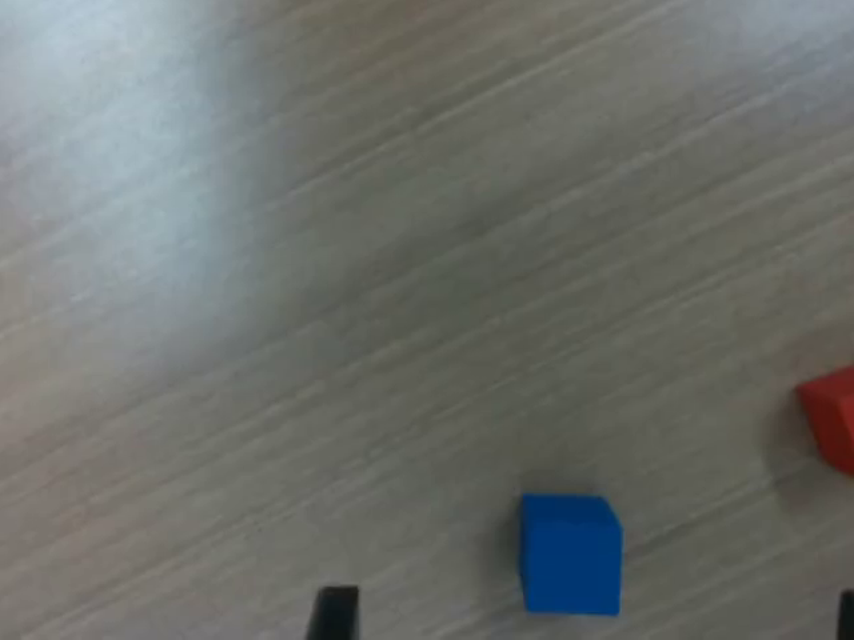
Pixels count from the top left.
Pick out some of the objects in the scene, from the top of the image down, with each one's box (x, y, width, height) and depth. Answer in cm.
1. red cube: [797, 367, 57, 108], 22.7 cm
2. blue cube: [520, 495, 103, 121], 22.2 cm

